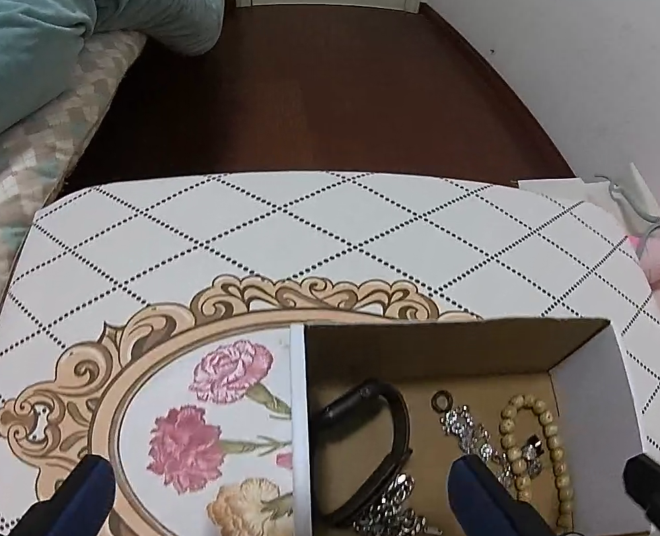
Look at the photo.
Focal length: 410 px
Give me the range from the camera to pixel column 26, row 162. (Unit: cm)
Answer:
31.5
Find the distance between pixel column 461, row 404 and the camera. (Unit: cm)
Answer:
22.3
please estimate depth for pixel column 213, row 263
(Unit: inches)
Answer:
10.5
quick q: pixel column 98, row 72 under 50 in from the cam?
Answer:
yes
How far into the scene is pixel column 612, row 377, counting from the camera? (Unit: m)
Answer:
0.181
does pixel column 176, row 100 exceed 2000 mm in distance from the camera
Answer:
no
